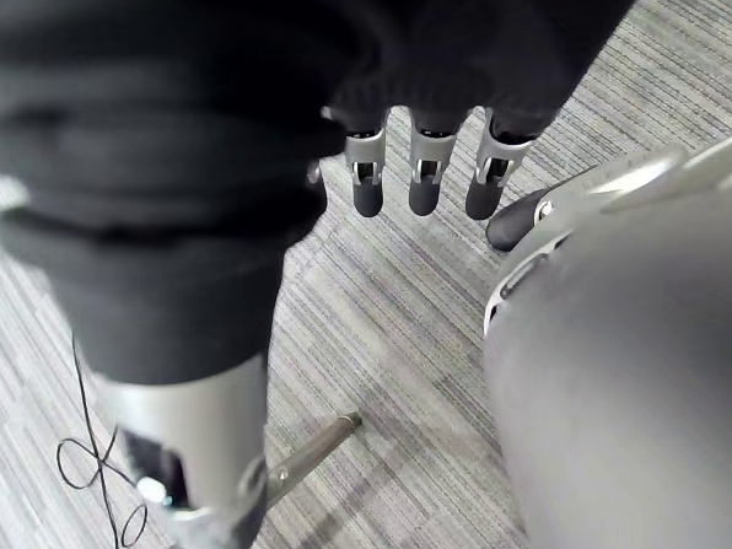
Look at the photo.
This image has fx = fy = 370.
Operator: distance from camera to the point at (695, 307)? Roughly is fine.
Robot: 108 mm
Operator: Which has the larger distance to the camera, the point at (10, 403) or the point at (674, 263)?
Robot: the point at (10, 403)
Operator: what's the real distance the point at (10, 403) to the point at (603, 263)
Roughly is fine.
Robot: 1323 mm
Operator: How much distance separates the camera from the point at (496, 50)? Roughly is fine.
Robot: 70 mm
Operator: dist the point at (674, 263) to the point at (165, 43)? Roughly is fine.
Robot: 145 mm
